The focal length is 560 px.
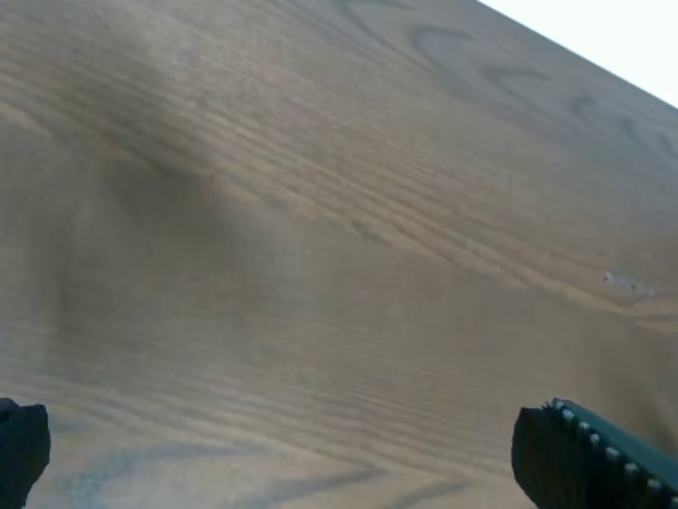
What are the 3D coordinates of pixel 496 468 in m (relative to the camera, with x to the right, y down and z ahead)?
(0.126, 0.174, 0.469)

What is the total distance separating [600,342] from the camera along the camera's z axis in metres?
0.579

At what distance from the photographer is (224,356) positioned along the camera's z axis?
1.247 feet

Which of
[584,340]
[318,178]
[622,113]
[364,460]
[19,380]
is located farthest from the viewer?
[622,113]

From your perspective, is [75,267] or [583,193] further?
[583,193]

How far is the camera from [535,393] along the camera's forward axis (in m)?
0.515

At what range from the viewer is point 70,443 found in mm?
316

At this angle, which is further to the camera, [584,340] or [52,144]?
[584,340]

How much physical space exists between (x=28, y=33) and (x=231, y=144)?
0.547 ft

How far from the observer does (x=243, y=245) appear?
16.21 inches

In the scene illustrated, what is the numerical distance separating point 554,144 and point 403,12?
8.83 inches

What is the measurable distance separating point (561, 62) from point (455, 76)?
0.192m

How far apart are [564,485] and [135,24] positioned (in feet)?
1.444

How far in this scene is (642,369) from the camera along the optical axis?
0.601m

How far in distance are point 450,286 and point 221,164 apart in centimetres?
22.6

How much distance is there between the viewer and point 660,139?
2.501ft

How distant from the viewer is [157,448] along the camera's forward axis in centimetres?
34.1

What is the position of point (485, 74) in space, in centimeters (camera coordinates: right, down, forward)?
(16.0, -19.9, 62.2)

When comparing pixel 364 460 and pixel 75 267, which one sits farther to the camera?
pixel 364 460

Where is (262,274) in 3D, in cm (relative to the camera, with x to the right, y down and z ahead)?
(-5.8, 1.4, 41.3)

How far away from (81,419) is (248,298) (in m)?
0.137

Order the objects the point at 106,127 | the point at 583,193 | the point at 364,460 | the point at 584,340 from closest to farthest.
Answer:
the point at 106,127 → the point at 364,460 → the point at 584,340 → the point at 583,193

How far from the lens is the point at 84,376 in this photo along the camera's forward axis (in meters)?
0.331
